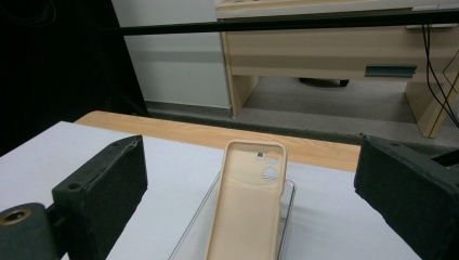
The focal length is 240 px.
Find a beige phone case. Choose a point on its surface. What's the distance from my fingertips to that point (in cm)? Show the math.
Where the fingertips would meet: pixel (247, 143), depth ≈ 11.2 cm
Beige phone case: pixel (243, 238), depth ≈ 26.9 cm
Forward = object depth − fingertip depth = 26.9 − 11.2 = 15.7 cm
Right of the fingertips ≈ 0.7 cm
Down from the fingertips ≈ 11.9 cm
Straight-line distance = √(forward² + right² + down²) = √(15.7² + 0.7² + 11.9²) = 19.7 cm
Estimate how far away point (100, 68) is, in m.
1.479
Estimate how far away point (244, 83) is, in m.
1.808
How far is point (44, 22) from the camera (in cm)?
122.9
